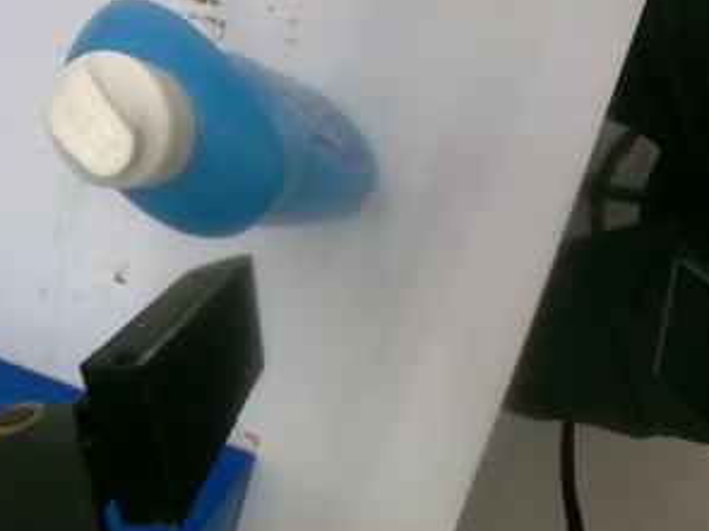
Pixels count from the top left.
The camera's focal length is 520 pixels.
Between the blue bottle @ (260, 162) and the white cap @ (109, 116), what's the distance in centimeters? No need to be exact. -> 4 centimeters
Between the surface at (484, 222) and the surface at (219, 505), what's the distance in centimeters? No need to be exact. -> 22 centimeters
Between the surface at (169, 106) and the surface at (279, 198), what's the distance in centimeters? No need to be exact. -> 5 centimeters
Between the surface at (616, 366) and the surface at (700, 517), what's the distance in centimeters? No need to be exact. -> 87 centimeters
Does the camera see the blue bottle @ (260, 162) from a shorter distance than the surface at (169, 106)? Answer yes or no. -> no
